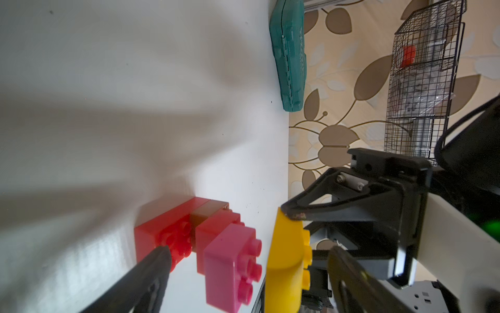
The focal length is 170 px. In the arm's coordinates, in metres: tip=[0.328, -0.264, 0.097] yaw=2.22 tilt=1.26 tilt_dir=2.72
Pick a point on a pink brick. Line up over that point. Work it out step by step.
Pink brick: at (233, 251)
Spot straight below the gripper: (239, 252)
Error right in the picture ≈ -0.002 m
Error up in the picture ≈ 0.002 m
Picture right, in the arm's axes = (cos(yaw), sin(yaw)) = (cos(2.22), sin(2.22)) = (-0.605, 0.797)
Picture up, in the arm's axes = (-sin(yaw), cos(yaw)) = (-0.797, -0.605)
Move = error right × picture right + error up × picture up = -0.002 × (-0.605, 0.797) + 0.002 × (-0.797, -0.605) = (0.000, -0.003) m
New position = tip + move = (0.328, -0.264) + (0.000, -0.003) = (0.328, -0.267) m
Length of the move = √(0.000² + (-0.003)²) = 0.003 m
Lined up before moving (within 0.02 m)? 0.003 < 0.02, so yes
